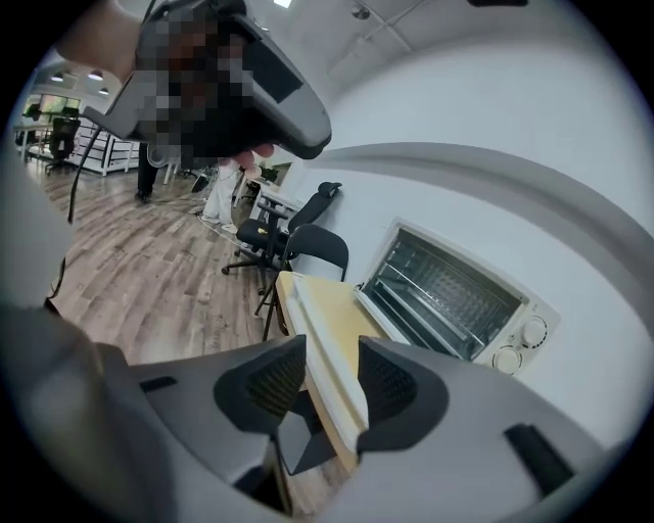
Prompt: At what distance from the camera does the spot at pixel [260, 278] appear? A rough figure will do.
Response: 1.4 m

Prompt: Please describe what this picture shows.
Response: The picture shows a fisheye view of an indoor workspace with a wood-patterned floor, in which a gripper's jaws are in the foreground, a toaster oven and dark chairs are beyond them, and a hand holds a partly pixelated dark device at the top.

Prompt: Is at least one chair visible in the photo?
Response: Yes, at least one chair is visible.

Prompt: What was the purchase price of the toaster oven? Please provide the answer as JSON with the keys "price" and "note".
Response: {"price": null, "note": "The purchase price cannot be determined from the photo."}

